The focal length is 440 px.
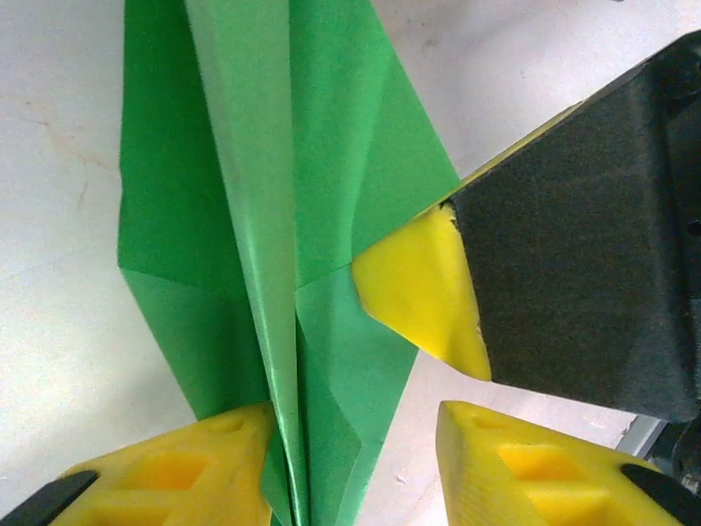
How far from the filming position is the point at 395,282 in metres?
0.093

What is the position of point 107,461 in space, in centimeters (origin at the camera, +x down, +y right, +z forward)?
(3.1, -3.8, 6.8)

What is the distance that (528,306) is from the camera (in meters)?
0.074

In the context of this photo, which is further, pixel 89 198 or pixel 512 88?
pixel 512 88

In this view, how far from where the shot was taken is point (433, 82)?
0.142 m

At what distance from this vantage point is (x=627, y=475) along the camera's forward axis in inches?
2.41

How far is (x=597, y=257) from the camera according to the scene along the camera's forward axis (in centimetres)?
6.8

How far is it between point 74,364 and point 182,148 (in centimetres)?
5.4

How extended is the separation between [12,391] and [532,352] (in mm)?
104

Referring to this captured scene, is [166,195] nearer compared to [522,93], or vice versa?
[166,195]

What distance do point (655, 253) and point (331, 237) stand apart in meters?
0.067

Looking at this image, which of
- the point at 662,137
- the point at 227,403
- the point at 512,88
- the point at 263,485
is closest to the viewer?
the point at 662,137

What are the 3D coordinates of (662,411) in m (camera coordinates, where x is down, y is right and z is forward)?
(0.024, 0.051, 0.070)

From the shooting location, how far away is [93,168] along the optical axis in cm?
9.4

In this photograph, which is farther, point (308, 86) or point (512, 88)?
point (512, 88)

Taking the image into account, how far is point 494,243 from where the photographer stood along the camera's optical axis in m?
0.075

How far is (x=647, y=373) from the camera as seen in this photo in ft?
0.226

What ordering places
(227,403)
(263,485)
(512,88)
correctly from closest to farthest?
(263,485) < (227,403) < (512,88)

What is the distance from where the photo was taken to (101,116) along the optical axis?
0.306 feet

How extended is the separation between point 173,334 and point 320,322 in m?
0.035

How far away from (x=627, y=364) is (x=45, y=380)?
0.370 feet

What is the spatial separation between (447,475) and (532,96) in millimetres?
146

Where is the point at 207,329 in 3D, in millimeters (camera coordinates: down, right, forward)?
(16, -34, 104)
